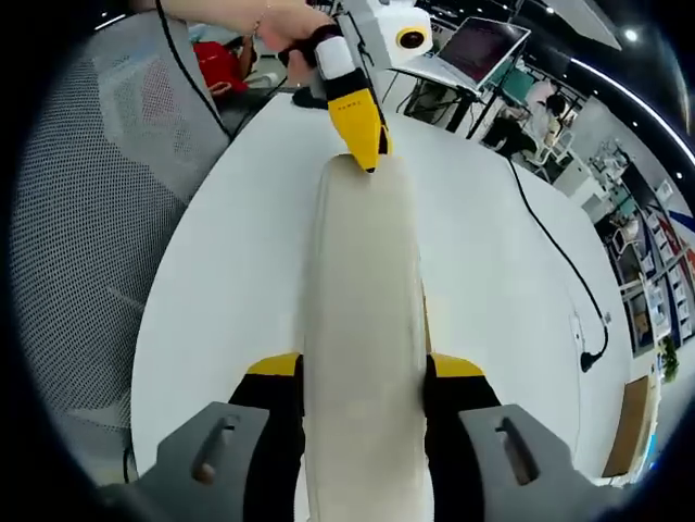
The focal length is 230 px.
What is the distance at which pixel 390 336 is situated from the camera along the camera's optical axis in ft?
0.305

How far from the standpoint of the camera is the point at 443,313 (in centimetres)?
21.2

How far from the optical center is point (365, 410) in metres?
0.079

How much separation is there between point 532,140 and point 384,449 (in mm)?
2640

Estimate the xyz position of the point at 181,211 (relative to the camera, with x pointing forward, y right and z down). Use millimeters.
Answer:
(211, -214, -52)

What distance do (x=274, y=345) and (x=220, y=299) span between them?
6.1 centimetres

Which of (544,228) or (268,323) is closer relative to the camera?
(268,323)

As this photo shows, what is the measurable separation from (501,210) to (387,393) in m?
0.375

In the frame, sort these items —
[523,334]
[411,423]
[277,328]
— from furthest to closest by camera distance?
[523,334] > [277,328] > [411,423]

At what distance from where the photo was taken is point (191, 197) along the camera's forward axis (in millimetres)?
226

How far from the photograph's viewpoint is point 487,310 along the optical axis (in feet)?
0.741

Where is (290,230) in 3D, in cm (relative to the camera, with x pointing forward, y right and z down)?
(22.1, -6.9, -2.4)

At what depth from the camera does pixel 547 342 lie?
8.77 inches

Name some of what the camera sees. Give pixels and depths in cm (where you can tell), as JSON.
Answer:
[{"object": "white table", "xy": [488, 305], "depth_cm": 23.0}, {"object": "grey mesh chair", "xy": [98, 218]}, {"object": "long cream case lid", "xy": [364, 326], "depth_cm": 9.5}]

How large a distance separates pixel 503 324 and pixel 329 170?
244mm

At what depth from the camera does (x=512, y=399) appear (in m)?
0.172

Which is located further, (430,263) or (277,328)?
(430,263)

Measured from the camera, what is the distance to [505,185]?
0.406 m
